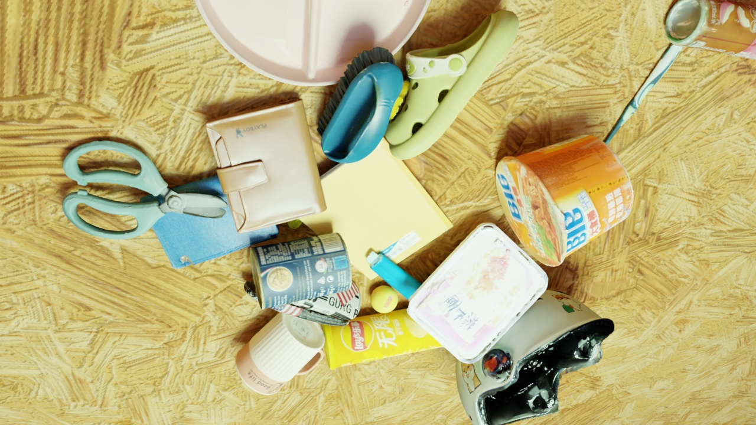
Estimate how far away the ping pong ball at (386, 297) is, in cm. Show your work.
Opposite edges: (384, 285), (384, 313)
True span across the view ≈ 4.2 cm
Span in pixels = 313 - 285 = 28 px
Focal length ≈ 540 px
Depth = focal length * true span / span in pixels = 540 * 4.2 / 28 = 81.0 cm
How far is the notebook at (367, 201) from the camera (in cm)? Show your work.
Opposite edges: (334, 166), (407, 258)
True span across the view ≈ 15.2 cm
Span in pixels = sqrt((407 - 334)^2 + (258 - 166)^2) = 117 px
Depth = focal length * true span / span in pixels = 540 * 15.2 / 117 = 70.2 cm
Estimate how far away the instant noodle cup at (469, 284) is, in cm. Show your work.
Opposite edges: (520, 248), (434, 338)
True span across the view ≈ 17.9 cm
Span in pixels = sqrt((520 - 434)^2 + (338 - 248)^2) = 124 px
Depth = focal length * true span / span in pixels = 540 * 17.9 / 124 = 78.0 cm
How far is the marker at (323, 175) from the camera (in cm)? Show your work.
Opposite edges: (332, 161), (291, 228)
True span across the view ≈ 9.7 cm
Span in pixels = sqrt((332 - 291)^2 + (228 - 161)^2) = 79 px
Depth = focal length * true span / span in pixels = 540 * 9.7 / 79 = 66.3 cm
